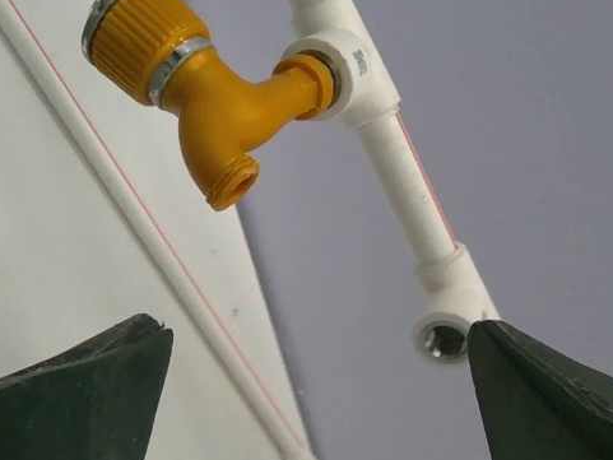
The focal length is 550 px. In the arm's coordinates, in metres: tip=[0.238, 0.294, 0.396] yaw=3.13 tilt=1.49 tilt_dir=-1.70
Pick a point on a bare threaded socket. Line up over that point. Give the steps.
Bare threaded socket: at (444, 338)
Going straight down, the gripper lands: left of the image
Gap right in the image ≈ 0.148 m
Gap up in the image ≈ 0.053 m
Image right, in the arm's axes = (cos(yaw), sin(yaw)) = (cos(3.13), sin(3.13)) = (-1.000, 0.012)
Image up, in the arm's axes = (-sin(yaw), cos(yaw)) = (-0.012, -1.000)
Move = gap right * image right + gap up * image up = 0.148 * (-1.000, 0.012) + 0.053 * (-0.012, -1.000) = (-0.149, -0.051) m
Goal = tip + move = (0.238, 0.294) + (-0.149, -0.051) = (0.089, 0.243) m
Distance to move = sqrt((-0.149)^2 + (-0.051)^2) = 0.157 m
Lined up already (within 0.02 m)? 0.157 >= 0.02, so no
